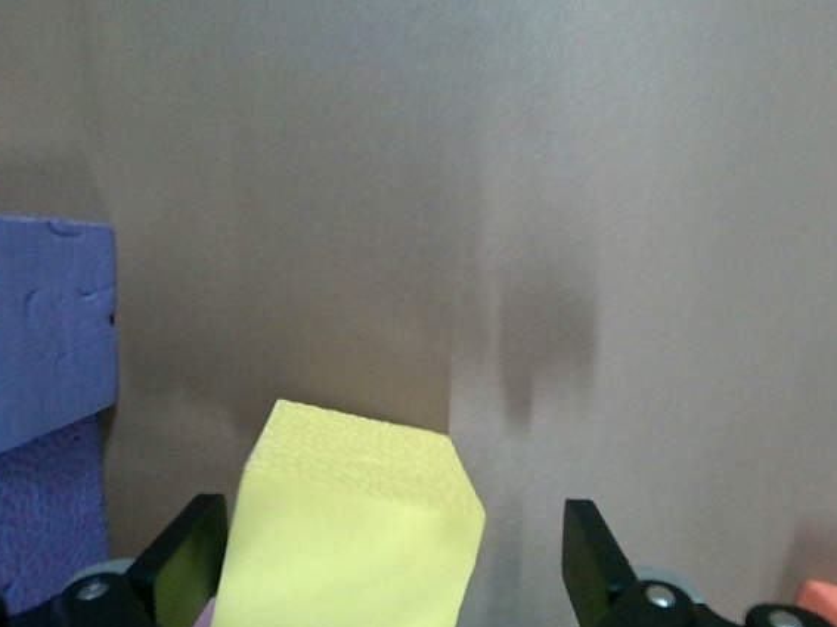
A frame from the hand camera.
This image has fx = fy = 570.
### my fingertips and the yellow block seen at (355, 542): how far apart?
3.8 centimetres

